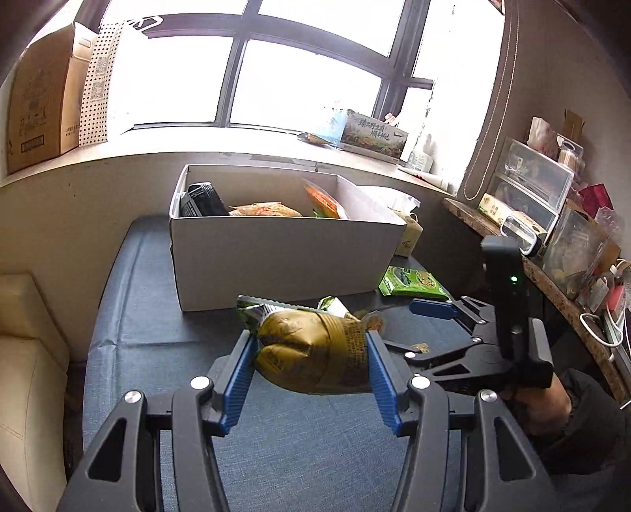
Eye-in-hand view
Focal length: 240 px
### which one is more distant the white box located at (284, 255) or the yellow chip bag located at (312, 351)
white box

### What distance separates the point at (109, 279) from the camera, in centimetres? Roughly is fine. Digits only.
26

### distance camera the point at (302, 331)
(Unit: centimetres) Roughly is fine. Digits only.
10

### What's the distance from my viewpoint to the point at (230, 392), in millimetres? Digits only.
73

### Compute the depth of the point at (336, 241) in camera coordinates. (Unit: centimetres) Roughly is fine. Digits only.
28

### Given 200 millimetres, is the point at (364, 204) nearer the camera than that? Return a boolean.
False

